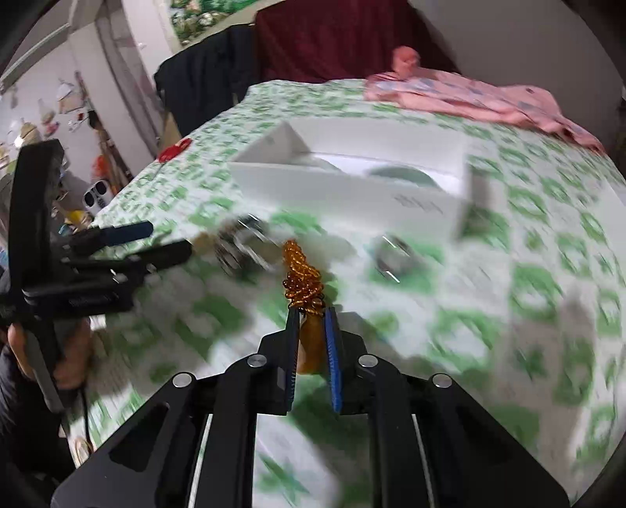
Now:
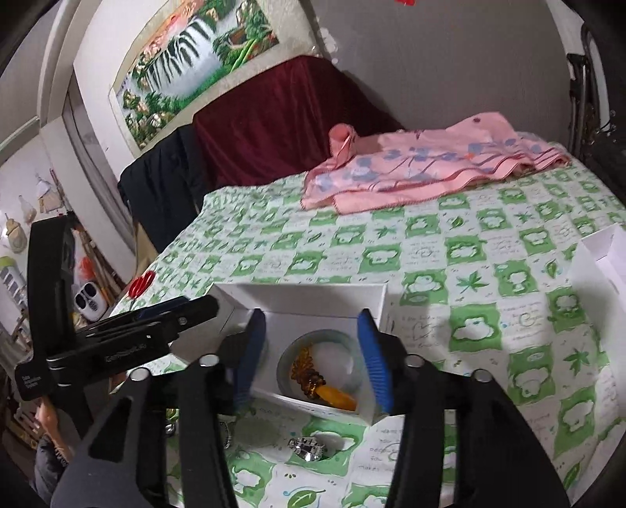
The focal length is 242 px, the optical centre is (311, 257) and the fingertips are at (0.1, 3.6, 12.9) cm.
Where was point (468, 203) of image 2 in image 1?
[517, 134]
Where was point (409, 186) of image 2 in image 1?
[468, 104]
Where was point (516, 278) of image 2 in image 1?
[555, 190]
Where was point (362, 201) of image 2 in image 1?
[425, 102]
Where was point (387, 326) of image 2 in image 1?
[464, 173]
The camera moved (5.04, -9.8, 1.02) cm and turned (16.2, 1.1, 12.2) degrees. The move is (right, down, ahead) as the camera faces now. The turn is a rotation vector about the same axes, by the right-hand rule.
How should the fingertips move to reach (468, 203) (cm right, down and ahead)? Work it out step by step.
Same point in image 1: (517, 134)
Lens distortion: too large to triangulate
Depth ≈ 26.2 cm
Right of the camera ≈ 20.6 cm
Down from the camera ≈ -7.1 cm
From the fingertips = (right, down, depth) - fingertips = (20.6, -7.1, 26.2) - (0.1, 3.6, 12.9) = (20.5, -10.7, 13.3) cm
Would closing now pinch that exact spot? no
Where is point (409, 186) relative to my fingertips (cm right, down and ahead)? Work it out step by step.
Same point in image 1: (468, 104)
Lens distortion: too large to triangulate
Depth ≈ 31.3 cm
Right of the camera ≈ 14.0 cm
Down from the camera ≈ -10.1 cm
From the fingertips = (right, down, depth) - fingertips = (14.0, -10.1, 31.3) - (0.1, 3.6, 12.9) = (13.9, -13.7, 18.4) cm
Would closing now pinch that exact spot? no
